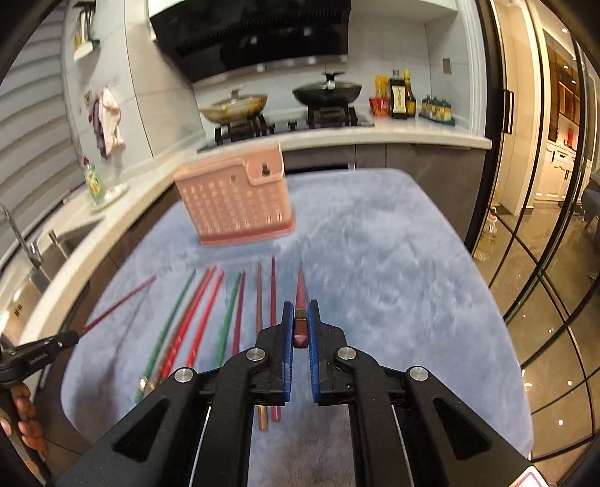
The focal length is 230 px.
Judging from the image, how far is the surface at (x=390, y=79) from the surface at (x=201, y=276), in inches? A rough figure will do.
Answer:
~45 inches
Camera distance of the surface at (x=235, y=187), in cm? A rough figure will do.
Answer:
~34 centimeters
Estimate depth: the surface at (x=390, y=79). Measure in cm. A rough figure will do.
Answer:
~82 centimeters
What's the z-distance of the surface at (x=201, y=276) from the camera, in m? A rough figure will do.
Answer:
~0.35 meters
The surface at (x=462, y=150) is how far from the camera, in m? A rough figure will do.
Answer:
~0.73 meters
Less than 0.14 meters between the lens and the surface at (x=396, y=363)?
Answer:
nope
